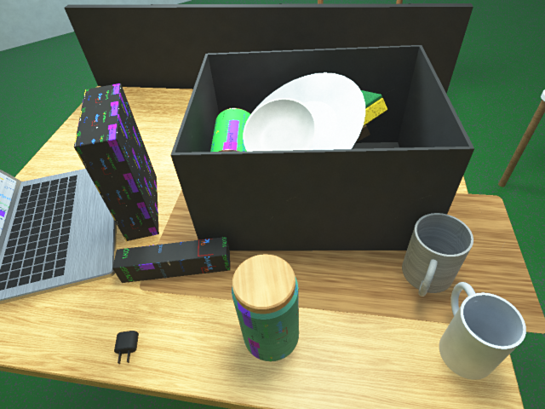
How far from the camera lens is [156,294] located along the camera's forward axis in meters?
0.622

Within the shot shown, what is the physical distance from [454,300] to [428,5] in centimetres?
65.7

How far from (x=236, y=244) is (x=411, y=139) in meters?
0.398

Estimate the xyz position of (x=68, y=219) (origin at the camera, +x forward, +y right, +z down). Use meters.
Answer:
(0.733, -0.394, 0.029)

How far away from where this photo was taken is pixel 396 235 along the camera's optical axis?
0.623 metres

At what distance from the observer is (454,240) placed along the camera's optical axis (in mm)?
589

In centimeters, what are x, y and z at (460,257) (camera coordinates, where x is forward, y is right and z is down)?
(52.8, 26.1, 7.4)

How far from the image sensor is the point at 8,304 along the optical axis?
62.5 cm

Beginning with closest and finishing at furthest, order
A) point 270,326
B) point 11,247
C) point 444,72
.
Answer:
point 270,326
point 11,247
point 444,72

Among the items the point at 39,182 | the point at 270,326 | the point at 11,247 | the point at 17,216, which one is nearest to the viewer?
the point at 270,326

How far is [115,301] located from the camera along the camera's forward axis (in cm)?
61.7

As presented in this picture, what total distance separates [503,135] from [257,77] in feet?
5.612

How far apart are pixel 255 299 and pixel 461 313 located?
25.3cm

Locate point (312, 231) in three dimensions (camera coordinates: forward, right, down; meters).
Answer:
(0.623, 0.065, 0.044)

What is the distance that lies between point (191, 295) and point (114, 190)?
0.688ft

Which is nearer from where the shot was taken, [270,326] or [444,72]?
[270,326]

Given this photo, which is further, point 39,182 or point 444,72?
point 444,72

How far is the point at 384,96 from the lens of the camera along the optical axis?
766mm

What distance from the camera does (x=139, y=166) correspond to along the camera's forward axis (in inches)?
26.02

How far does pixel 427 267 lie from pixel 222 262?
316 mm

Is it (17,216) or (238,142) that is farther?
(17,216)

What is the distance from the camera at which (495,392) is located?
49.2 cm

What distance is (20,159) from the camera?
204.6 centimetres
